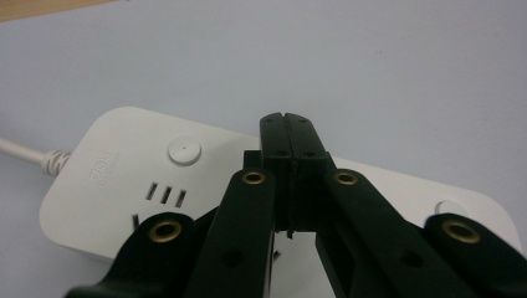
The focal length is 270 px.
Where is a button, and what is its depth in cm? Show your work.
Location: (185, 145)
Edge pixels: (170, 158), (199, 143)
Size in the image = √((199 - 170)² + (158 - 143)²) = 33 px
Physical size ≈ 1.4 cm
Depth = focal length · physical size / size in the image = 270 · 1.4 / 33 = 11.5 cm
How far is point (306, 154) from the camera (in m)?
0.086
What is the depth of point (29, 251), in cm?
12.6
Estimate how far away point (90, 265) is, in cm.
12.6
